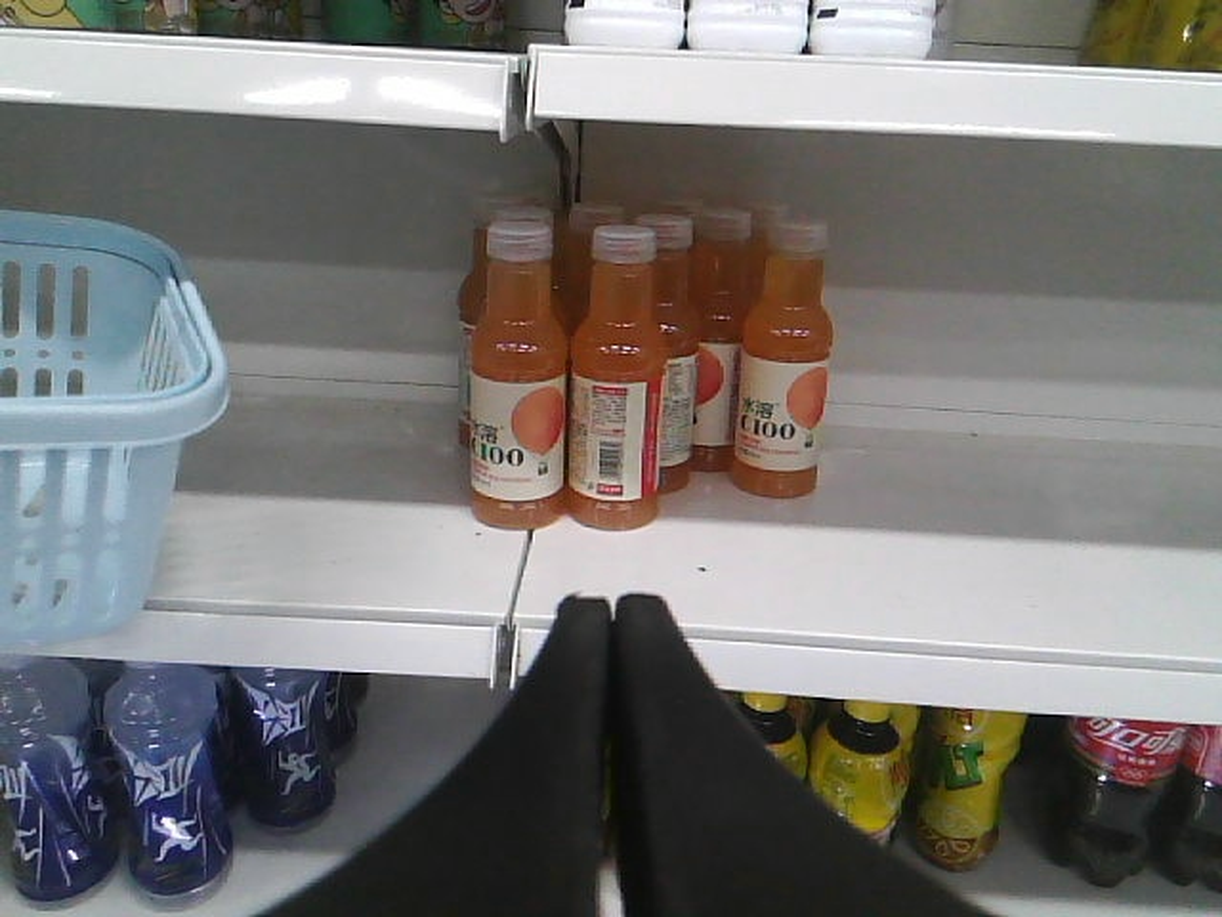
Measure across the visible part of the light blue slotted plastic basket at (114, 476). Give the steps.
Physical size ≈ 23.9 cm
Edges: (114, 226), (114, 627)
Apparent size = 627 − 226 = 401 px
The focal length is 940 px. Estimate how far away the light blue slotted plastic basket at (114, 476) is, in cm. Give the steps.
Depth = focal length × physical size / apparent size = 940 × 23.9 / 401 = 56.0 cm
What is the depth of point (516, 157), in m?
0.778
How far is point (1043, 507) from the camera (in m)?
0.701
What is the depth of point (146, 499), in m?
0.444
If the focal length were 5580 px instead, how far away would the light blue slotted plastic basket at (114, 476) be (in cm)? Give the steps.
Depth = focal length × physical size / apparent size = 5580 × 23.9 / 401 = 332.6 cm
